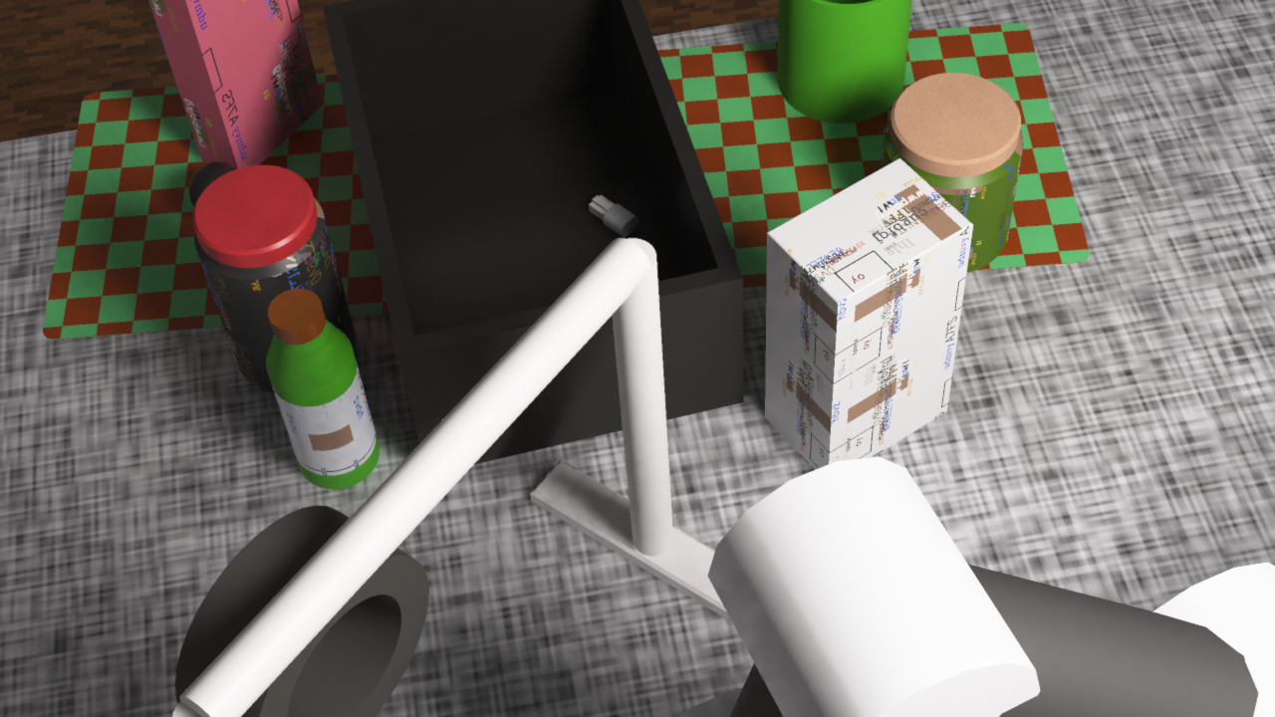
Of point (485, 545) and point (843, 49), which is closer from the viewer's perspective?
point (485, 545)

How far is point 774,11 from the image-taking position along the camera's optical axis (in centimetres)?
254.6

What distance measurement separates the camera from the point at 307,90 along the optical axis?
1.324m

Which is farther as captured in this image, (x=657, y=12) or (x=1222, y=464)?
(x=657, y=12)

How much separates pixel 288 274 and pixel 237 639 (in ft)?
1.213

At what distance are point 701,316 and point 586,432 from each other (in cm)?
11.6

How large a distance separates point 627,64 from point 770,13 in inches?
52.07

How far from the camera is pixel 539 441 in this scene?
1.150 m

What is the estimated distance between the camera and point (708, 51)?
1364mm

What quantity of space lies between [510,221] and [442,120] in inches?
4.19

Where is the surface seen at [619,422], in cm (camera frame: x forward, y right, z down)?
(115.5, -1.1, 3.9)

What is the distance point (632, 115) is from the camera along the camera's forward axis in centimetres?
129.3

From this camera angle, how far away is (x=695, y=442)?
1155 millimetres

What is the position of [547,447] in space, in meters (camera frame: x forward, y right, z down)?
(1.157, -0.055, 0.055)

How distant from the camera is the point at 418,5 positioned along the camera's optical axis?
1239 millimetres

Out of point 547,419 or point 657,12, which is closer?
point 547,419

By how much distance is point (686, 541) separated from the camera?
109.8cm
